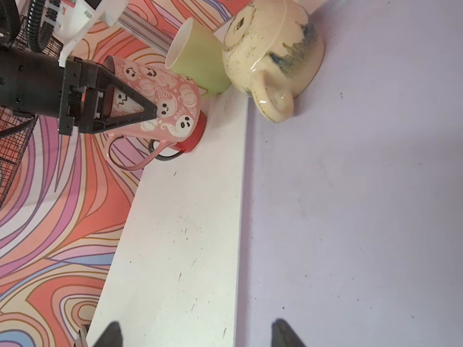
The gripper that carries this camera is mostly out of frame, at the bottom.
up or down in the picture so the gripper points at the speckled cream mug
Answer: up
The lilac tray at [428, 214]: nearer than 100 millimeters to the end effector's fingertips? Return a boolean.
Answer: false
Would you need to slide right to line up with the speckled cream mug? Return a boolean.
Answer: true
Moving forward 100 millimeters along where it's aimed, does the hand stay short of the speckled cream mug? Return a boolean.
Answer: true
